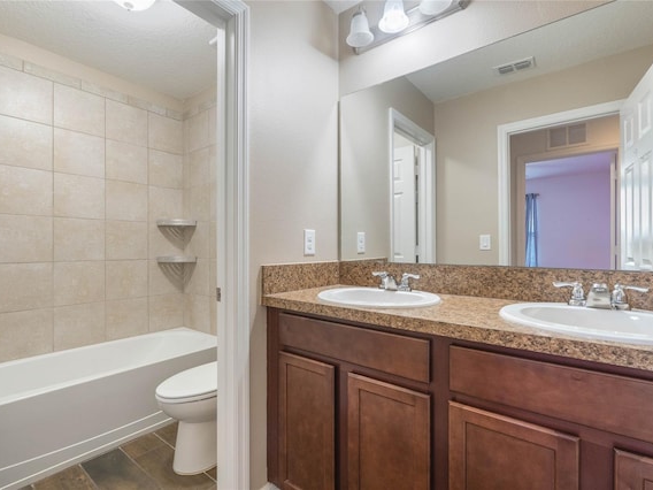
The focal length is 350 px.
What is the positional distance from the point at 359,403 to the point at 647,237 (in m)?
1.12

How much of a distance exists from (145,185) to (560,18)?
8.88ft

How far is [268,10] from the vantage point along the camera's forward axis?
1522 mm

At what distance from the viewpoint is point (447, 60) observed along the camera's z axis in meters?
1.57

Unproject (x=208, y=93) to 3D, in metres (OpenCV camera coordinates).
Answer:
(-0.94, -1.20, 2.75)

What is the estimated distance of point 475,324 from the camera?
970 mm

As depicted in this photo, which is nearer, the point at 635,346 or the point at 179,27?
the point at 635,346

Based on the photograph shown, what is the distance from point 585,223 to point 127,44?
8.63 feet

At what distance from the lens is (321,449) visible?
51.1 inches

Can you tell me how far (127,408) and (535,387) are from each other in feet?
6.87

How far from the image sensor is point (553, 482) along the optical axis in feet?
2.82

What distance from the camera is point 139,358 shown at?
2605mm

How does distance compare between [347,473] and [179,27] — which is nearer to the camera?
[347,473]

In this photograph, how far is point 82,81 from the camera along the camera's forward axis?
7.74ft

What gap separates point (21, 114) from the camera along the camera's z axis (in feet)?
6.87

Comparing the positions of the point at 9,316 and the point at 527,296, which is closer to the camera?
the point at 527,296

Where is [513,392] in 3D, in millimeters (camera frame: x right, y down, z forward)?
(482, 382, 907)

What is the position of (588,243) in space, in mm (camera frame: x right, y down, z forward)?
(955, -6, 1289)

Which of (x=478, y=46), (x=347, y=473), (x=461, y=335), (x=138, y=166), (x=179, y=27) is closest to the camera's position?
(x=461, y=335)

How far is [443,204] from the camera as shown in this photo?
5.49 feet

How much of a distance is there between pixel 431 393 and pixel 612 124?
44.7 inches

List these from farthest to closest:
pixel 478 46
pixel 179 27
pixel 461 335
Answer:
pixel 179 27
pixel 478 46
pixel 461 335

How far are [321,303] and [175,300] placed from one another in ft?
6.69
